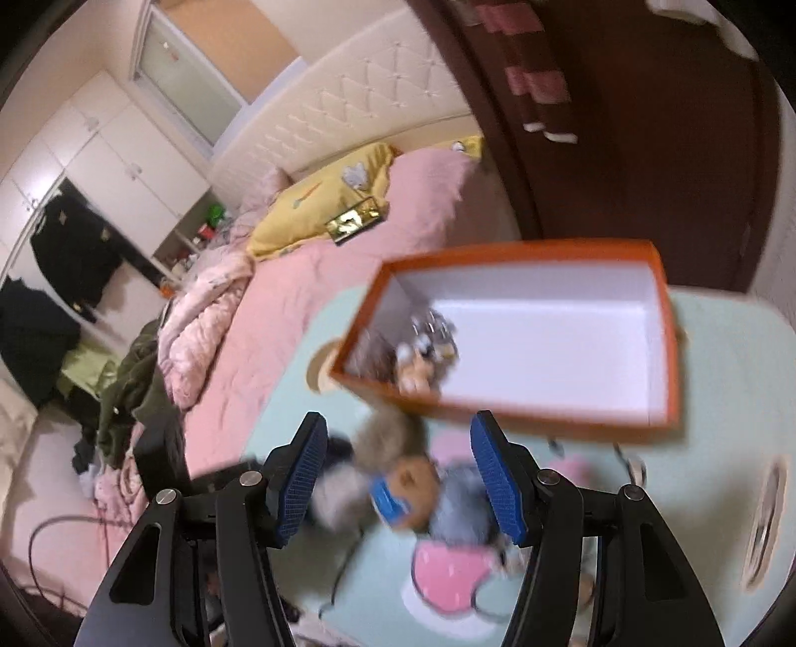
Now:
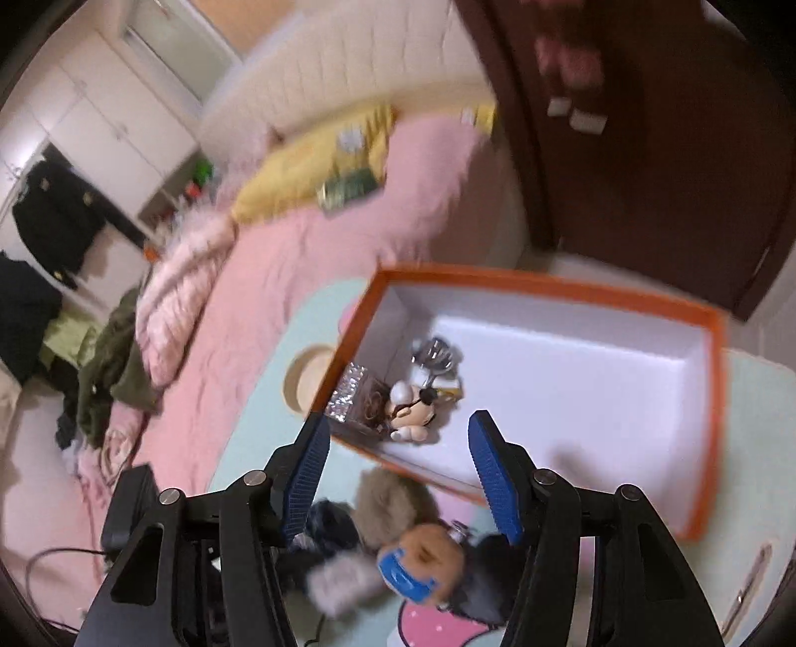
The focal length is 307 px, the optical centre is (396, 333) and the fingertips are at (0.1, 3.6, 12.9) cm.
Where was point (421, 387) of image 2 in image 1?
[422, 351]
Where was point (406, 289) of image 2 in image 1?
[407, 278]
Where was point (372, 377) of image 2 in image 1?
[382, 342]
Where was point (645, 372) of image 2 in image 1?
[608, 318]
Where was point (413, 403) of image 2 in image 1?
[416, 363]
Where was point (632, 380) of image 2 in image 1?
[598, 326]
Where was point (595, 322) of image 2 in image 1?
[558, 281]
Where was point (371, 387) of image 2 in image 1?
[381, 352]
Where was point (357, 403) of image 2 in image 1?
[369, 366]
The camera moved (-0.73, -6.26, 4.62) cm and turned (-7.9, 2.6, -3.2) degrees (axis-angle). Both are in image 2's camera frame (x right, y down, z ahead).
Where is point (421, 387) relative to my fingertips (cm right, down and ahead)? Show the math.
Match in image 1: (422, 351)
Lens distortion: small
Corrected for the turn = (422, 351) rotated by (7.9, -2.6, 3.2) degrees = (408, 310)
Parallax in y = 310 - 387 = -77 px
Pixels from centre = 310 - 333 = -23 px
Depth = (focal length · move down - pixels from centre · move ahead) / parallax = (307 · (-6.26) - (-23) · 4.62) / (-77) = (-1921.82 - (-106.26)) / (-77) = -1815.56 / (-77) = 23.6 cm
Right of the camera = (x - centre x) · depth / focal length = (421 - 396) · 23.6 / 307 = 1.9 cm
Down from the camera = (y - centre y) · depth / focal length = (387 - 333) · 23.6 / 307 = 4.2 cm
From the fingertips = (right, down, depth) - fingertips = (1.9, 4.2, 23.6) - (0.1, 3.6, 12.9) = (1.8, 0.6, 10.7) cm
Would closing now pinch that exact spot? no
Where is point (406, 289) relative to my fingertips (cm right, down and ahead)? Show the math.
Match in image 1: (407, 278)
Lens distortion: small
Corrected for the turn = (407, 278) rotated by (7.9, -2.6, 3.2) degrees = (398, 233)
Parallax in y = 233 - 289 = -56 px
Pixels from centre = 233 - 333 = -100 px
Depth = (focal length · move down - pixels from centre · move ahead) / parallax = (307 · (-6.26) - (-100) · 4.62) / (-56) = (-1921.82 - (-462)) / (-56) = -1459.82 / (-56) = 26.1 cm
Right of the camera = (x - centre x) · depth / focal length = (406 - 396) · 26.1 / 307 = 0.9 cm
Down from the camera = (y - centre y) · depth / focal length = (289 - 333) · 26.1 / 307 = -3.7 cm
From the fingertips = (right, down, depth) - fingertips = (0.9, -3.7, 26.1) - (0.1, 3.6, 12.9) = (0.8, -7.3, 13.2) cm
Would closing now pinch that exact spot? no
